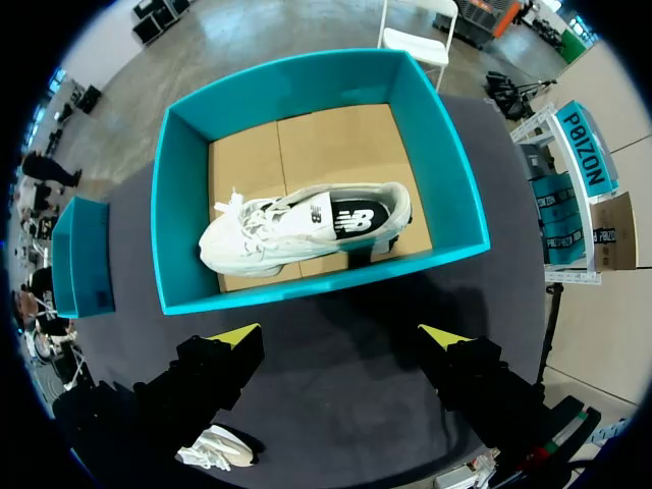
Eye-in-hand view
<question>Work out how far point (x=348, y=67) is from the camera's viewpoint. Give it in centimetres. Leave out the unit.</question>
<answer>22.9</answer>
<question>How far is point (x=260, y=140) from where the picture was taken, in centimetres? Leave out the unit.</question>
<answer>32.4</answer>
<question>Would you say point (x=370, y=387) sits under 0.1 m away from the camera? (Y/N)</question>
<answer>N.</answer>
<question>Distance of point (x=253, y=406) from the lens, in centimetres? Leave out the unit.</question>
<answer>30.8</answer>
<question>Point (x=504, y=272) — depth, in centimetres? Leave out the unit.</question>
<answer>32.7</answer>
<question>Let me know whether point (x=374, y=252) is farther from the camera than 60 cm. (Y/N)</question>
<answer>N.</answer>
